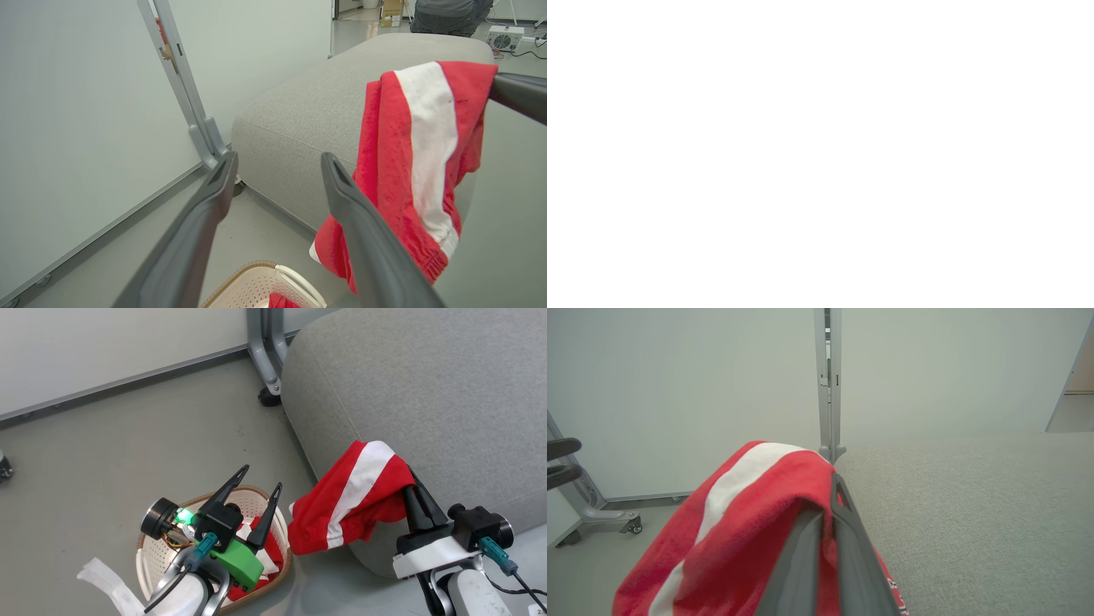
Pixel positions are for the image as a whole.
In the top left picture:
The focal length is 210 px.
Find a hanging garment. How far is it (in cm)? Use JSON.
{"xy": [419, 162], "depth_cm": 14.5}
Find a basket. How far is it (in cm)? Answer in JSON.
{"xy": [256, 286], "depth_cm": 44.9}
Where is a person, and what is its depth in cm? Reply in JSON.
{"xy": [448, 15], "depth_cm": 142.0}
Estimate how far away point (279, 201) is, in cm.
56.2
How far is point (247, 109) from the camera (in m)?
0.579
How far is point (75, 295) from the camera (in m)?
0.546
